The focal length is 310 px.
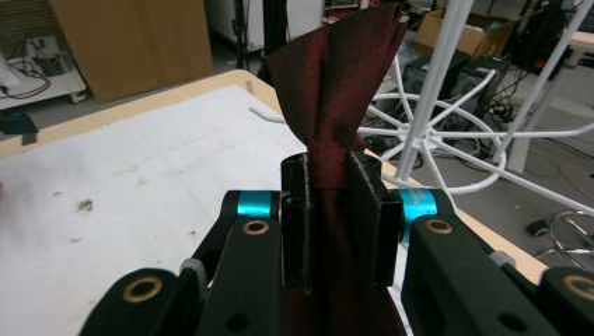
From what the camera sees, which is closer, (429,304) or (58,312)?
(429,304)

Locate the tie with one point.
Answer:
(335,91)

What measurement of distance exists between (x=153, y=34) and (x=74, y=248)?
5.708ft

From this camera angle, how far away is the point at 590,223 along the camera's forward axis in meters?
1.24

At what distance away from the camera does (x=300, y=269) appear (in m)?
0.08

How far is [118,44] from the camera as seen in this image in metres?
1.68

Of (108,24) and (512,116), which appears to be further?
(512,116)

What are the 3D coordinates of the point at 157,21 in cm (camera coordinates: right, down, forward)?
(-79.3, -83.3, 172.6)

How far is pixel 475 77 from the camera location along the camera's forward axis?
4.871 feet

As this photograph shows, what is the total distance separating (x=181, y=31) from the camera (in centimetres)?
183.1

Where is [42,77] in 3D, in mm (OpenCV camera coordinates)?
(-1516, -537, 1804)

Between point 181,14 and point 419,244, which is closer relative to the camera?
point 419,244

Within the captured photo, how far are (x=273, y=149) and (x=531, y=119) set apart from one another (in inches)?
62.74

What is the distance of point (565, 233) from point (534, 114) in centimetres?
59.8

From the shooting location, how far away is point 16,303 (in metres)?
0.31

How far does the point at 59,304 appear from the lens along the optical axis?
305mm

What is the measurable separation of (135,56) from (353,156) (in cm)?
201.5

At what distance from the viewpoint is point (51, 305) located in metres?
0.30
